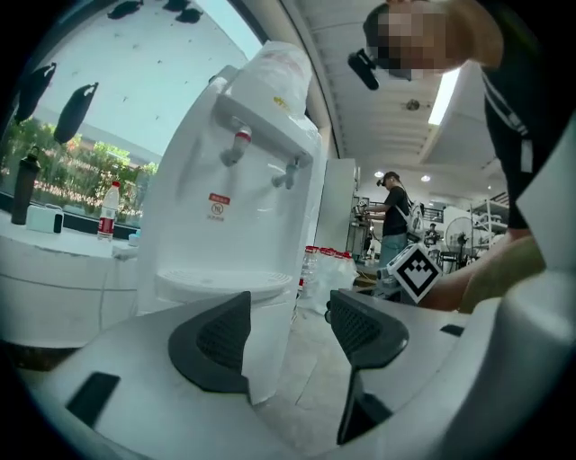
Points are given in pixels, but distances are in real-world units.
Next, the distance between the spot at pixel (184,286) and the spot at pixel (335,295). That's roughly 17.2 centimeters.
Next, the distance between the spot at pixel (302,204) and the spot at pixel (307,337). That's roughly 76.2 centimeters.
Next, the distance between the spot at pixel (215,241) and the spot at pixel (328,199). That's roughly 177.8 centimeters.
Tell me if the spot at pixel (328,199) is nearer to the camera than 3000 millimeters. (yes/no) Yes.
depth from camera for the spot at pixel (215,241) Somewhere near 20.4 centimeters.
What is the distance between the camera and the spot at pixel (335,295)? Around 8.8 centimeters.
